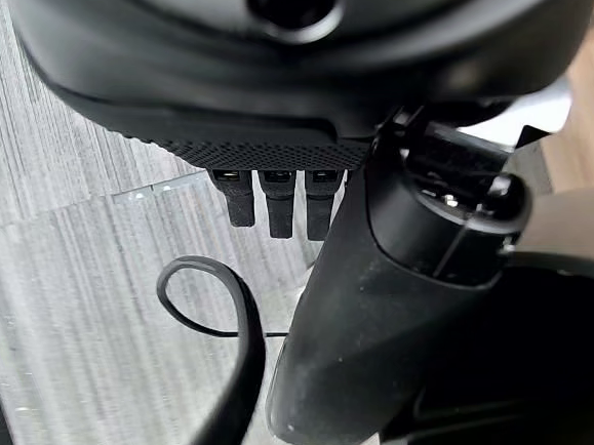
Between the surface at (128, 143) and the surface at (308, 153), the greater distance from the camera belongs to the surface at (128, 143).
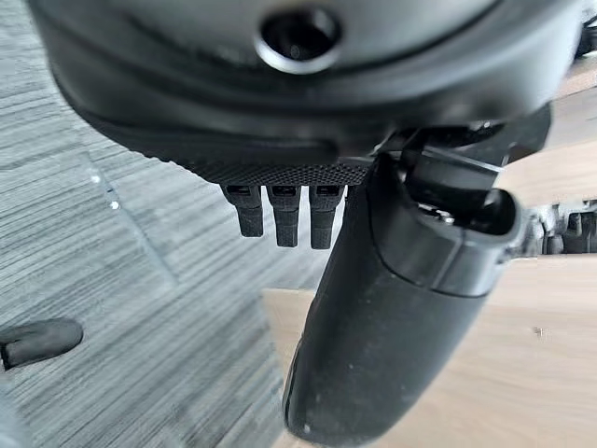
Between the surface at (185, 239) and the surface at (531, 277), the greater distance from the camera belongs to the surface at (185, 239).
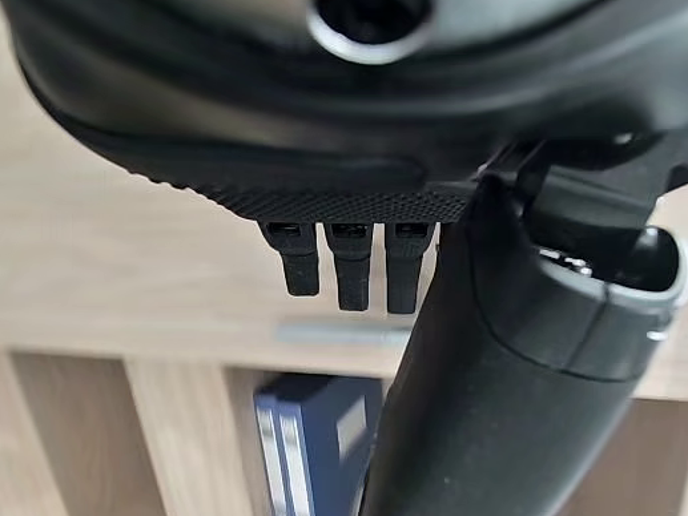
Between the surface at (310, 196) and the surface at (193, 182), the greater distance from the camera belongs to the surface at (310, 196).
